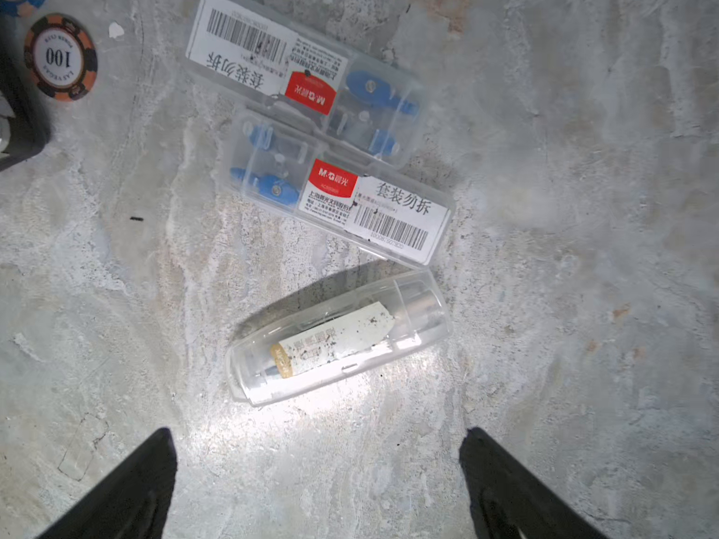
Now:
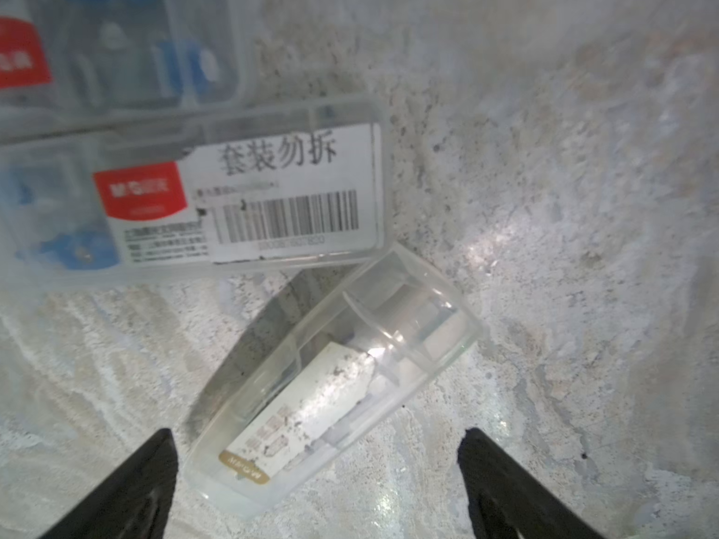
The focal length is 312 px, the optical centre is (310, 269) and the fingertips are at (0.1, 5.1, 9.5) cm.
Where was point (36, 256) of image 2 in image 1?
[251, 177]
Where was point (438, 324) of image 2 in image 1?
[431, 322]
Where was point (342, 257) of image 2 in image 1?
[406, 260]
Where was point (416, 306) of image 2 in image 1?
[426, 307]
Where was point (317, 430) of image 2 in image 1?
[341, 353]
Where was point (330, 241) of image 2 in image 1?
[405, 249]
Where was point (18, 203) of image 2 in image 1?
[264, 149]
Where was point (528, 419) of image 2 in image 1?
[446, 418]
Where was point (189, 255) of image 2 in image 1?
[335, 220]
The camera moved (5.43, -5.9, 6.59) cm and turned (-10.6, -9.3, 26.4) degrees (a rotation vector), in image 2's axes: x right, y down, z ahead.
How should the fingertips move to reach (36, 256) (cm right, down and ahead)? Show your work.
Same point in image 1: (251, 177)
Lens distortion: small
With the camera's turn undone = (251, 177) rotated by (10.6, 9.3, -26.4) degrees = (249, 142)
Parallax in x = 249 - 36 = 213 px
Pixels from centre = 249 - 310 = -61 px
Depth = (focal length * move right - pixels from centre * move ahead) / parallax = (312 * 5.43 - (-61) * 6.59) / 213 = (1694.16 - (-401.99)) / 213 = 2096.15 / 213 = 9.8 cm
Right of the camera = (x - centre x) * depth / focal length = (36 - 310) * 9.8 / 312 = -8.6 cm
Down from the camera = (y - centre y) * depth / focal length = (256 - 269) * 9.8 / 312 = -0.4 cm
Offset = (right, down, depth) - fingertips = (-8.6, -0.4, 9.8) - (0.1, 5.1, 9.5) = (-8.7, -5.5, 0.3) cm
If I closed now, would that point be between the fingertips? no
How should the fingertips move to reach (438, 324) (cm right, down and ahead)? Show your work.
Same point in image 1: (431, 322)
Lens distortion: small
With the camera's turn undone = (431, 322) rotated by (10.6, 9.3, -26.4) degrees = (491, 191)
Parallax in y = 191 - 324 = -133 px
Pixels from centre = 191 - 269 = -78 px
Depth = (focal length * move down - pixels from centre * move ahead) / parallax = (312 * (-5.9) - (-78) * 6.59) / (-133) = (-1840.8 - (-514.02)) / (-133) = -1326.78 / (-133) = 10.0 cm
Right of the camera ≈ 4.1 cm
Down from the camera ≈ 1.6 cm
Offset = (right, down, depth) - fingertips = (4.1, 1.6, 10.0) - (0.1, 5.1, 9.5) = (4.0, -3.5, 0.5) cm
If I closed now, would that point be between the fingertips? no
